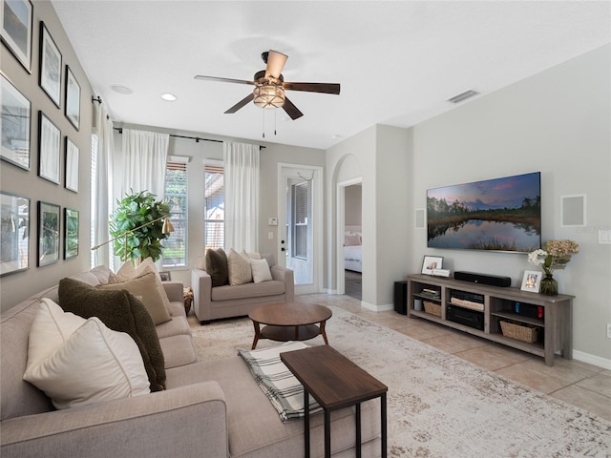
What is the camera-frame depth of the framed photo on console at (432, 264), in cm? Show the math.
Edge pixels: (422, 264), (442, 264)
True size across the line of sight ≈ 28.6 cm
Size in pixels = 442 − 422 = 20 px
Focal length ≈ 300 px
Distance from the camera = focal length × true size ÷ size in pixels = 300 × 28.6 ÷ 20 = 429.0 cm
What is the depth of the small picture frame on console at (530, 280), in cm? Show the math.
Edge pixels: (533, 270), (529, 292)
True size across the line of sight ≈ 21.7 cm
Size in pixels = √((533 − 529)² + (292 − 270)²) = 22 px
Distance from the camera = focal length × true size ÷ size in pixels = 300 × 21.7 ÷ 22 = 295.9 cm
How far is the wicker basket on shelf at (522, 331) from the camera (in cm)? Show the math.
Edge pixels: (500, 327), (540, 335)
True size across the line of sight ≈ 39.6 cm
Size in pixels = √((540 − 500)² + (335 − 327)²) = 41 px
Distance from the camera = focal length × true size ÷ size in pixels = 300 × 39.6 ÷ 41 = 289.8 cm
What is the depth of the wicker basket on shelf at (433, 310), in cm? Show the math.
Edge pixels: (423, 305), (441, 310)
True size across the line of sight ≈ 24.7 cm
Size in pixels = √((441 − 423)² + (310 − 305)²) = 19 px
Distance from the camera = focal length × true size ÷ size in pixels = 300 × 24.7 ÷ 19 = 390.0 cm
